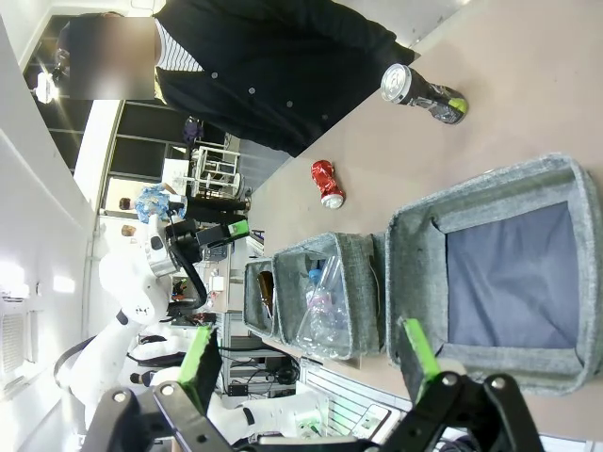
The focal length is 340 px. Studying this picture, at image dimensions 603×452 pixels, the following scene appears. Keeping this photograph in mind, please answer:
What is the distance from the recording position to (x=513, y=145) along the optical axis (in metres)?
0.37

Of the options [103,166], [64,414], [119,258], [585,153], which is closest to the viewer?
[585,153]

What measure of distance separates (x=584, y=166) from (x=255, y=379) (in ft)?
8.56

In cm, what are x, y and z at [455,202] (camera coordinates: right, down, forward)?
(19.9, -4.0, 41.0)

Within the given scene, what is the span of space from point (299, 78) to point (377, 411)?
32.18 inches

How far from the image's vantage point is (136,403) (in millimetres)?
91

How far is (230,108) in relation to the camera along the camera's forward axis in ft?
2.71

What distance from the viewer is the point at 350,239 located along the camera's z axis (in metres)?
0.56

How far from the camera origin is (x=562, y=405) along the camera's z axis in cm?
26.1

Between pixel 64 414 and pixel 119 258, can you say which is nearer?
pixel 119 258

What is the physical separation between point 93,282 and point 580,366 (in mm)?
5734

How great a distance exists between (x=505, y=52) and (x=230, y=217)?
4.41 m

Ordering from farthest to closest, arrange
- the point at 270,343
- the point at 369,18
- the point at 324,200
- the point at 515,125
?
the point at 369,18
the point at 270,343
the point at 324,200
the point at 515,125

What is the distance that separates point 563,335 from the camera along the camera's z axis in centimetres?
27.8

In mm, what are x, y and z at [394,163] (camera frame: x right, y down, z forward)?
(170, -129, 602)

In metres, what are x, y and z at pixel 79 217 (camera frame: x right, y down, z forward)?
(-3.106, -0.229, 4.049)

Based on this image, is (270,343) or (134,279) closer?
(134,279)

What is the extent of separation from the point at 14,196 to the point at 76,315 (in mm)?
2463

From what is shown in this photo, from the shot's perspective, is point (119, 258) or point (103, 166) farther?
point (103, 166)

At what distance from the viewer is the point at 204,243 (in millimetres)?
649

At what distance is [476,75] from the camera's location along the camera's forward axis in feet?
1.39

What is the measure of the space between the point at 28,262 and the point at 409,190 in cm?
342.2

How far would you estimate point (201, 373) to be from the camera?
11.7 centimetres
